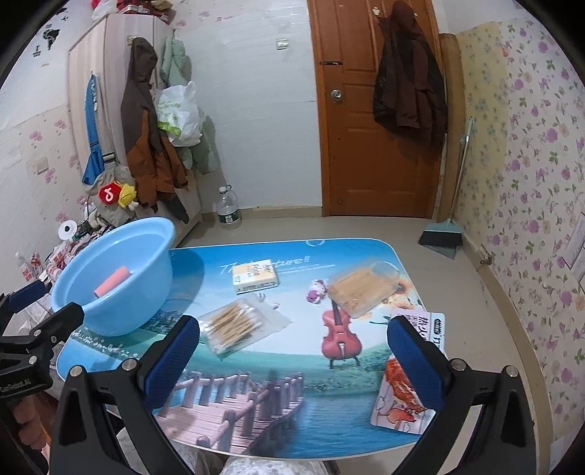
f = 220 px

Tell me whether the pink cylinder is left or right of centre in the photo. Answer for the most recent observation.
Left

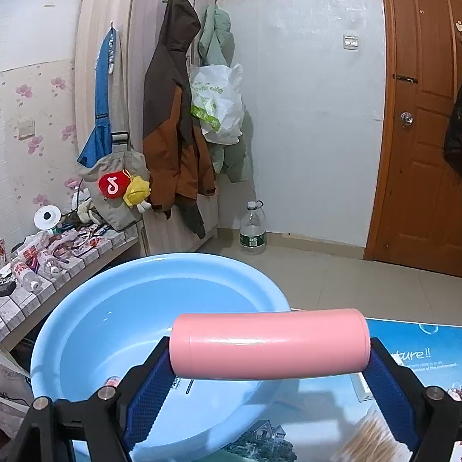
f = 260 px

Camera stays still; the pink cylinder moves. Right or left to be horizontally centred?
Left

